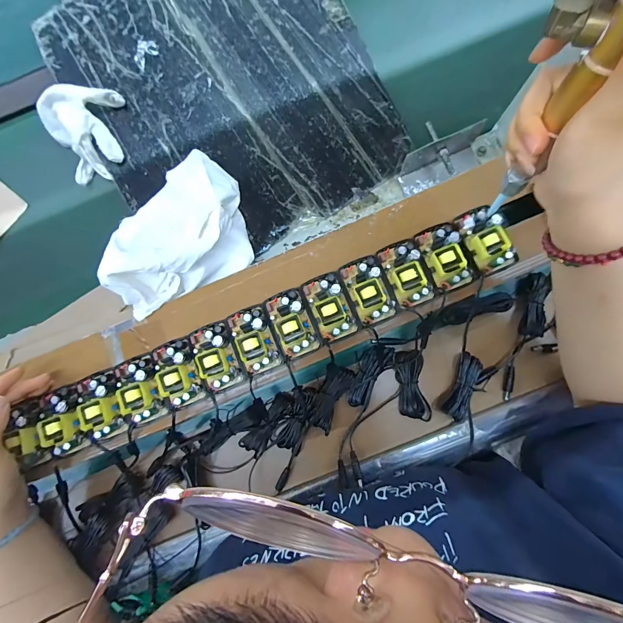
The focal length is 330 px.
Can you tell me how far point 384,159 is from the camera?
408mm

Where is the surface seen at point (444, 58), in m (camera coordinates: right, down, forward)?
(0.170, -0.323, 0.416)

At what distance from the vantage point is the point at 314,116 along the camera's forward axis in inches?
16.61

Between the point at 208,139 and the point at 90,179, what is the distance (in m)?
0.169

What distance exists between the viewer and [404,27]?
16.88 inches

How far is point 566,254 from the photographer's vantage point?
227 mm

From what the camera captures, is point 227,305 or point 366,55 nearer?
point 227,305

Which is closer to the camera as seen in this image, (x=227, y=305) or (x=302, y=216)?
(x=227, y=305)

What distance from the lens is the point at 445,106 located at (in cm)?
40.6

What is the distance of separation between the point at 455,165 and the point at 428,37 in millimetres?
177

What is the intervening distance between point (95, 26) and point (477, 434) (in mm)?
724

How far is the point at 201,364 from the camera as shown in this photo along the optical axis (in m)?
0.319

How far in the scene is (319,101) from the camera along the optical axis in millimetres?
424

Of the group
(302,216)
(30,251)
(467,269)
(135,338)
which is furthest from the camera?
(30,251)

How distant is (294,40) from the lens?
0.436 meters

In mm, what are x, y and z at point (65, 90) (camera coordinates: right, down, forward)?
(-317, -284, 420)

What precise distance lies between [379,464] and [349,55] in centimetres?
50.9

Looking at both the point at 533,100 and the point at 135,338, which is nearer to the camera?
the point at 533,100

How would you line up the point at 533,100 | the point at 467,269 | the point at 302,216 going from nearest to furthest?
the point at 533,100, the point at 467,269, the point at 302,216

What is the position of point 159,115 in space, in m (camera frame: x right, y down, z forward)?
(-0.203, -0.261, 0.434)

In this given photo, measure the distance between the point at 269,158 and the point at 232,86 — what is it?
11.7 centimetres

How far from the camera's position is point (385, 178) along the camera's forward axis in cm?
40.9

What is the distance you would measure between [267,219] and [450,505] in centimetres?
35.0
